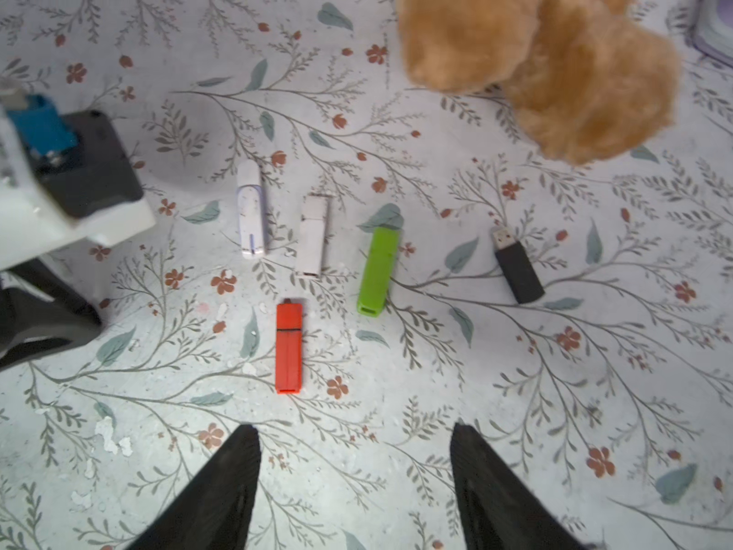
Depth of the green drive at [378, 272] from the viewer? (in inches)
8.3 inches
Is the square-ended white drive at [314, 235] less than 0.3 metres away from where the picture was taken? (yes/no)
yes
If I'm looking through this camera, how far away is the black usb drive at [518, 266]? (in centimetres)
21.7 centimetres
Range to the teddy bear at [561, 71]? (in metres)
0.160 metres
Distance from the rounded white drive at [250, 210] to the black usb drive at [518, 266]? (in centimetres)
19.0 centimetres
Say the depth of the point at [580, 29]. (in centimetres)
15.5 centimetres
